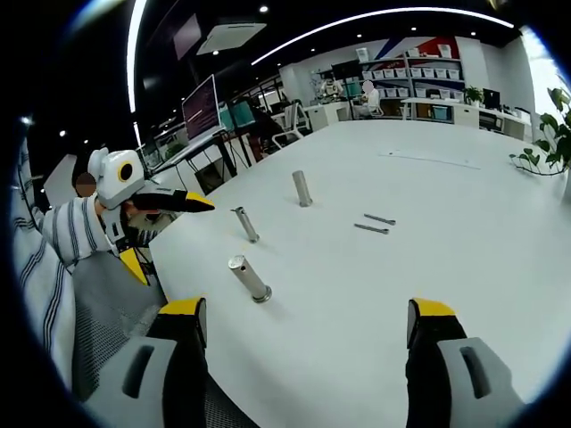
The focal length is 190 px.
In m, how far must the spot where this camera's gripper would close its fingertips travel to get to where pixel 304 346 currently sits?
0.064

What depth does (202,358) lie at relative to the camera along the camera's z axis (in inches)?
2.41

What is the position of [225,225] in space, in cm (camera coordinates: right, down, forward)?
(-15.1, 1.5, 37.8)

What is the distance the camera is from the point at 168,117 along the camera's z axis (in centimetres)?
402.3

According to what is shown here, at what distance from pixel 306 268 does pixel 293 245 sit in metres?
0.051

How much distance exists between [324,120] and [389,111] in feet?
8.194

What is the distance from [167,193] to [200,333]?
234 mm

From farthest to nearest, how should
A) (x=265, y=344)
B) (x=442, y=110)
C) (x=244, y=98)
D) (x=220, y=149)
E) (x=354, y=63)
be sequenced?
(x=442, y=110), (x=354, y=63), (x=244, y=98), (x=220, y=149), (x=265, y=344)

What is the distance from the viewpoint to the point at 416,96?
3.346 m

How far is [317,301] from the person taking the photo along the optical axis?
0.616 feet

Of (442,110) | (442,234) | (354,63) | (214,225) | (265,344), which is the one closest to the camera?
(265,344)

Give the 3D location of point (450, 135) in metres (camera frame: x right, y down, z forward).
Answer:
(0.595, -0.324, 0.502)

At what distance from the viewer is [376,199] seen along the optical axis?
30.7 centimetres

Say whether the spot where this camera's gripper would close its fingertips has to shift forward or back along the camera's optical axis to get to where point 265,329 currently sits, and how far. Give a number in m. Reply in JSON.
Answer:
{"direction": "forward", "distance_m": 0.048}

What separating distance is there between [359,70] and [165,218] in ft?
15.173

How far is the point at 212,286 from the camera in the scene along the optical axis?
9.57 inches

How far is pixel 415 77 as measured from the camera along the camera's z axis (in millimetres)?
2990

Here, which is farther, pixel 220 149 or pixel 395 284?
pixel 220 149

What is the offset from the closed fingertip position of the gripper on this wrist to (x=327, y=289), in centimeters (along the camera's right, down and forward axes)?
(3.0, 1.7, 7.2)

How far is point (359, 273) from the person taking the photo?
201 millimetres

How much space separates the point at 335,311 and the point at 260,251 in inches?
5.89

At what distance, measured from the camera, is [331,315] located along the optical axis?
17.0cm

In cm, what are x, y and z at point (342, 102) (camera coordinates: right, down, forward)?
(91.3, -234.0, 325.8)

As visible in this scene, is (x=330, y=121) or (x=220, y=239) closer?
(x=220, y=239)

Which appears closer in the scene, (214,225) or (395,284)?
(395,284)

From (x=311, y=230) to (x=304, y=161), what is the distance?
1.103 ft

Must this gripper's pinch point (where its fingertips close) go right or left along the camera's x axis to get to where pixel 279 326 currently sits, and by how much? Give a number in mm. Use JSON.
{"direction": "left", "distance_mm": 22}
